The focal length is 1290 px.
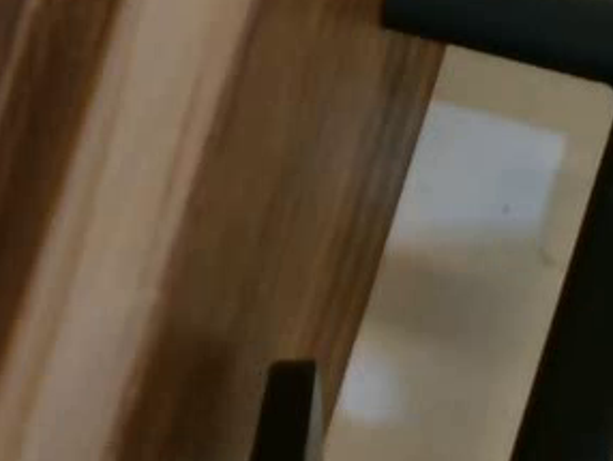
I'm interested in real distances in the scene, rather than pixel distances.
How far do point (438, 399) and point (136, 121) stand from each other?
0.428 ft

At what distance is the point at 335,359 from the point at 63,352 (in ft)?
0.333

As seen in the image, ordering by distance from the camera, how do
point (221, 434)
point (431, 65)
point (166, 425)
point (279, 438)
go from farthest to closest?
point (431, 65) > point (221, 434) > point (166, 425) > point (279, 438)

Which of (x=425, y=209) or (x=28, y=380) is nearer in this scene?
(x=28, y=380)

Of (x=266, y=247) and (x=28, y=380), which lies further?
(x=266, y=247)

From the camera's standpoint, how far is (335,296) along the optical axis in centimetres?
23.9

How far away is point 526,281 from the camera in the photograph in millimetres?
266

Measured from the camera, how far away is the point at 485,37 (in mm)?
204

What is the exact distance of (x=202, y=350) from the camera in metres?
0.180

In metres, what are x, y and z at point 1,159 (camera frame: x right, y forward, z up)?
(-0.035, 0.152, 0.008)

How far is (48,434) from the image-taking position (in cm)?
16.2

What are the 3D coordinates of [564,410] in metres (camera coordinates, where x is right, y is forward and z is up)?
(0.038, 0.191, -0.027)

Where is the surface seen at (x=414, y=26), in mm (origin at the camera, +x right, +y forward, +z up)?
(18, 208, 33)

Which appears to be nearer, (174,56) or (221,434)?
(174,56)

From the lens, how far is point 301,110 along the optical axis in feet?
0.619

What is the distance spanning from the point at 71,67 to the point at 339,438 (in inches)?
5.54

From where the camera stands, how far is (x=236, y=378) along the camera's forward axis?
19.7cm

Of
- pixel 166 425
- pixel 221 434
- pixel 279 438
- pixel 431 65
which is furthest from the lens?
pixel 431 65

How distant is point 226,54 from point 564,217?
0.412ft

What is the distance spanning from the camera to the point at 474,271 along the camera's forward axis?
269 mm

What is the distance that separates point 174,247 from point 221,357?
0.030 m

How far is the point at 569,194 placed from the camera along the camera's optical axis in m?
0.265
